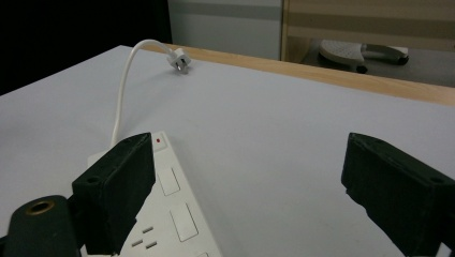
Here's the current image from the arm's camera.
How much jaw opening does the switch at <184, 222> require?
1.3 centimeters
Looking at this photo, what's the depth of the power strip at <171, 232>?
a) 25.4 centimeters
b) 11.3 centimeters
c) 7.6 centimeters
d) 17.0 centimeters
d) 17.0 centimeters
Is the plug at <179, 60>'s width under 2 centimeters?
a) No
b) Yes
a) No
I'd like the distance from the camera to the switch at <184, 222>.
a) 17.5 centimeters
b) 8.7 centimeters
a) 17.5 centimeters
